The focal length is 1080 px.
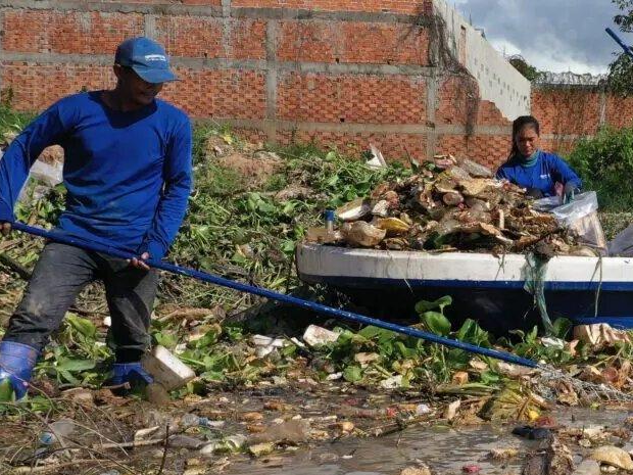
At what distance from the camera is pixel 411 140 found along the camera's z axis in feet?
50.2

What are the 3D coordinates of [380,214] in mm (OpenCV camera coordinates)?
(418, -154, 7085)

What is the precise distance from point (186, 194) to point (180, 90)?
31.9ft

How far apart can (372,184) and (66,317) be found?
4425 millimetres

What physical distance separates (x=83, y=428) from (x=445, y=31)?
36.6 feet

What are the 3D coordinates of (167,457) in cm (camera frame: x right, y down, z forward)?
(-63, 94, 462)

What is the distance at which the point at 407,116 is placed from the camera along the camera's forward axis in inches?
599

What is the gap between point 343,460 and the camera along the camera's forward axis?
182 inches

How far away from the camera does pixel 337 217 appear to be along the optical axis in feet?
24.1

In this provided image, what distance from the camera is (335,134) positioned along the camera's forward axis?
15.1m

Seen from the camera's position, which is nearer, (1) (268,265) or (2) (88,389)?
(2) (88,389)

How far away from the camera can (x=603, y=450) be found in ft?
14.8

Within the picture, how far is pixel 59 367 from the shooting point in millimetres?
5825

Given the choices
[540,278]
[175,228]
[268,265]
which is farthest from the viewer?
[268,265]

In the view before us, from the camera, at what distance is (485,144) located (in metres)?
15.4

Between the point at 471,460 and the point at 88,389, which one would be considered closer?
the point at 471,460

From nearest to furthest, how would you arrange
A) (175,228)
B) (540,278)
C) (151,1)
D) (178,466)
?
(178,466), (175,228), (540,278), (151,1)

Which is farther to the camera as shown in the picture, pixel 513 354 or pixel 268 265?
pixel 268 265

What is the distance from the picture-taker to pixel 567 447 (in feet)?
14.9

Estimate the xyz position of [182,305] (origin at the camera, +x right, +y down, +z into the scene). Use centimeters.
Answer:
(-104, 53, 836)

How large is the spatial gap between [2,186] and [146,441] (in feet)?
4.57

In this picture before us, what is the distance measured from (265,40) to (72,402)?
419 inches

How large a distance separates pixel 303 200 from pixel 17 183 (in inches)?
214
